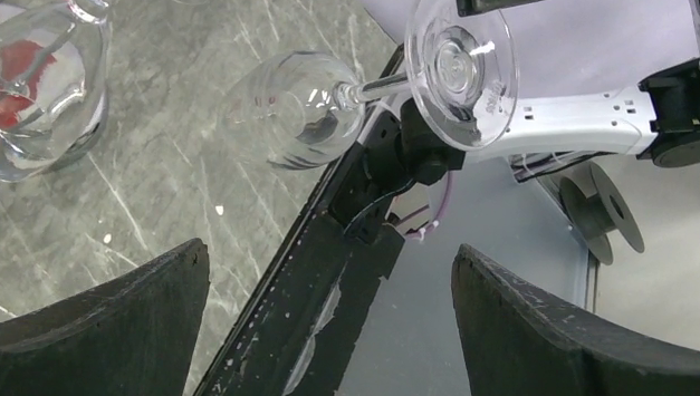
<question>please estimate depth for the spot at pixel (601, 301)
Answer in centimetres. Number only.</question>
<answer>93.9</answer>
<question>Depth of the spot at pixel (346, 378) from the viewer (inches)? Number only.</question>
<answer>19.6</answer>
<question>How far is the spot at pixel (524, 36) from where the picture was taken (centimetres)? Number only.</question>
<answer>72.4</answer>
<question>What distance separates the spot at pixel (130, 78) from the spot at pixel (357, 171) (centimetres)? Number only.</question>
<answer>26.8</answer>
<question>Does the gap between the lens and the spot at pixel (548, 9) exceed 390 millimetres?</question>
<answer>yes</answer>
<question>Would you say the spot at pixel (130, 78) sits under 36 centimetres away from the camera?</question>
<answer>no</answer>
